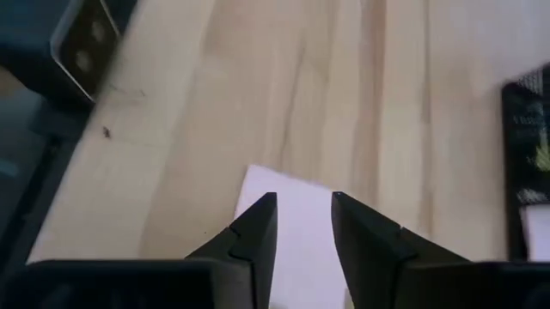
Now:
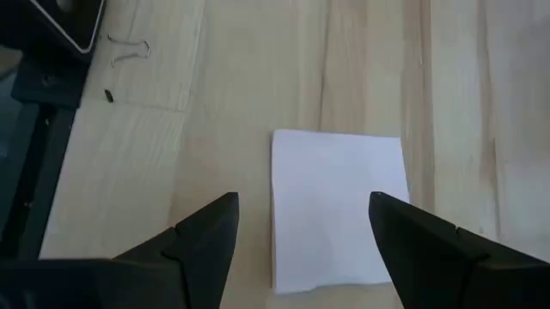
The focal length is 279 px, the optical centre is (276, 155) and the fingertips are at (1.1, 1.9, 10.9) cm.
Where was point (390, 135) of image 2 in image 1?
[340, 183]
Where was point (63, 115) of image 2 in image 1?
[66, 146]
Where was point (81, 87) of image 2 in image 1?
[83, 124]
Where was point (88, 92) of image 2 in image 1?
[89, 128]
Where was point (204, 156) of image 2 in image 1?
[179, 189]
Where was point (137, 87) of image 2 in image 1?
[131, 126]
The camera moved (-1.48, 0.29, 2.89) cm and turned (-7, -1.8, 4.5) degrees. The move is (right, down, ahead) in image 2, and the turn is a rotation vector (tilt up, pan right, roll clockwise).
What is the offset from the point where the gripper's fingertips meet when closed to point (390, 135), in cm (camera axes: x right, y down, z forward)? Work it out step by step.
In image 1: (340, 183)
Lens distortion: small
Corrected for the turn = (340, 183) rotated by (7, 1.8, -4.5) degrees = (350, 143)
Parallax in x = 350 - 390 = -40 px
Pixels from centre = 350 - 276 = 74 px
Depth = (focal length × move right - pixels from centre × move ahead) / parallax = (279 × (-1.48) - 74 × 2.89) / (-40) = (-412.92 - 213.86) / (-40) = -626.78 / (-40) = 15.7 cm
Right of the camera = (x - centre x) × depth / focal length = (390 - 276) × 15.7 / 279 = 6.4 cm
Down from the camera = (y - centre y) × depth / focal length = (135 - 155) × 15.7 / 279 = -1.1 cm
From the fingertips = (right, down, depth) - fingertips = (6.4, -1.1, 15.7) - (1.1, 1.9, 10.9) = (5.3, -3.0, 4.8) cm
Is that point where the fingertips would close? no
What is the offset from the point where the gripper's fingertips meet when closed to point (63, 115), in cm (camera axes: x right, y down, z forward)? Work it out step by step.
In image 1: (66, 146)
Lens distortion: small, but the parallax is too slight for a reliable depth
Depth ≈ 11.8 cm
Right of the camera = (x - centre x) × depth / focal length = (63 - 276) × 11.8 / 279 = -9.0 cm
Down from the camera = (y - centre y) × depth / focal length = (115 - 155) × 11.8 / 279 = -1.7 cm
From the fingertips = (right, down, depth) - fingertips = (-9.0, -1.7, 11.8) - (1.1, 1.9, 10.9) = (-10.1, -3.6, 0.9) cm
Is that point where the fingertips would close? no
